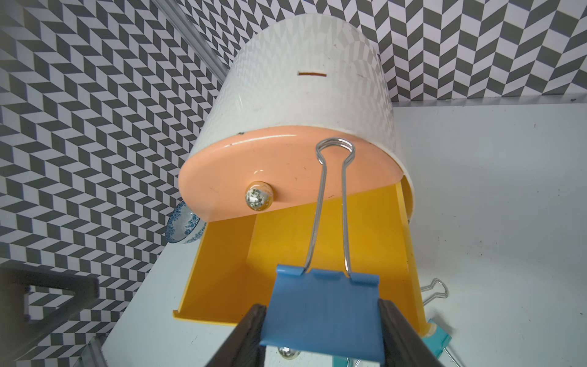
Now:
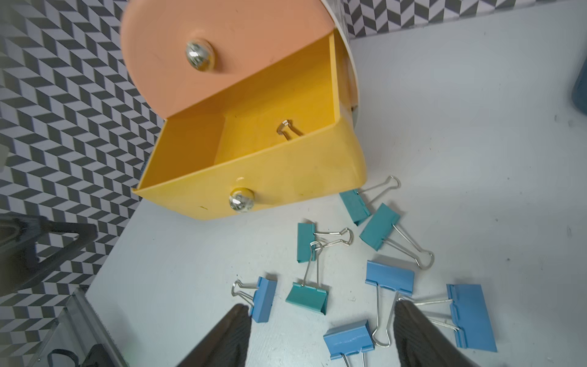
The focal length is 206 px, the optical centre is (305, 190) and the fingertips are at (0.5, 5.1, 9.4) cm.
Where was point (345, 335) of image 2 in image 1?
out of view
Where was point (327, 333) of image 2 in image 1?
out of view
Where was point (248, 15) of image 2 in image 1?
[315, 170]
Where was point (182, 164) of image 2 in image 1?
[219, 266]
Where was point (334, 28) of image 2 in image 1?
[403, 176]
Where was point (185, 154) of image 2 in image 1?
[223, 254]
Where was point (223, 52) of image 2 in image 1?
[281, 189]
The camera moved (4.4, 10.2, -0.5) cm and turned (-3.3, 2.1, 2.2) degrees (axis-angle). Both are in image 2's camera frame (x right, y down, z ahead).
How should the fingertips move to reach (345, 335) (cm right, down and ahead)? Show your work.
In image 1: out of view, so can't triangulate
Estimated depth: about 21.0 cm
Right of the camera: about 4.0 cm
Down from the camera: about 13.9 cm
From the fingertips = (right, down, depth) - fingertips = (4.0, 13.9, 21.0) - (0.5, 5.1, 9.4) = (3.5, 8.8, 11.6) cm
Between the fingers? no
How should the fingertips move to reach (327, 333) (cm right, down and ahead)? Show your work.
In image 1: out of view, so can't triangulate
Estimated depth: about 22.3 cm
Right of the camera: about 2.3 cm
Down from the camera: about 14.5 cm
From the fingertips = (right, down, depth) - fingertips = (2.3, 14.5, 22.3) - (0.5, 5.1, 9.4) = (1.8, 9.4, 12.9) cm
Between the fingers? no
